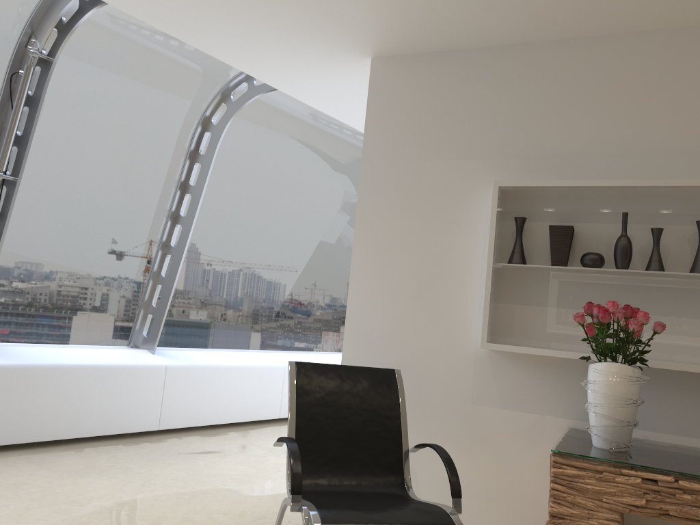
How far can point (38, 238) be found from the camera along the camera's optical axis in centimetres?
480

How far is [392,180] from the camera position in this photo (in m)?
3.78

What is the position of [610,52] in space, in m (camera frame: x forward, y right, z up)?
(3.33, 1.43, 1.16)

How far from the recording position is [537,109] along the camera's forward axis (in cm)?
346

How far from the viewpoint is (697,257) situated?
2885 mm

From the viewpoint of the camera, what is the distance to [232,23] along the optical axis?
12.0 ft

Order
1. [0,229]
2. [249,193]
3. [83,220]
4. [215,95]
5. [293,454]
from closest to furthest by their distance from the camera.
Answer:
[293,454], [0,229], [83,220], [215,95], [249,193]

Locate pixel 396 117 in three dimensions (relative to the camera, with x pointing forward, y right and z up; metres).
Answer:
(3.82, 0.30, 0.91)

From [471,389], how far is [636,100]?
70.9 inches

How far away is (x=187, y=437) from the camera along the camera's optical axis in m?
5.45

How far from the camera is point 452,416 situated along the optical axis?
3.44 meters

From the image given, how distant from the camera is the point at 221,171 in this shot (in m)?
5.90

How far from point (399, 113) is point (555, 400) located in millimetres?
1937

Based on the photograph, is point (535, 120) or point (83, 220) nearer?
point (535, 120)

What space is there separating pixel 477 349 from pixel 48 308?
142 inches

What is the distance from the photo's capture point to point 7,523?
3088 mm

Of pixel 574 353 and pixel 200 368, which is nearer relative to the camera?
pixel 574 353

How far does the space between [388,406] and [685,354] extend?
145 centimetres

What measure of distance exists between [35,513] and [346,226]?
4.93 metres

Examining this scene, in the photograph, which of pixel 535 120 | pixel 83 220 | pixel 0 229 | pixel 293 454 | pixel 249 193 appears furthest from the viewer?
pixel 249 193

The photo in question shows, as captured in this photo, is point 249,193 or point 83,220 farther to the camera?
point 249,193

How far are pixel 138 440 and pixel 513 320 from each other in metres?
3.52

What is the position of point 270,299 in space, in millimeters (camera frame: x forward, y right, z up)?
(6935, -911, -426)
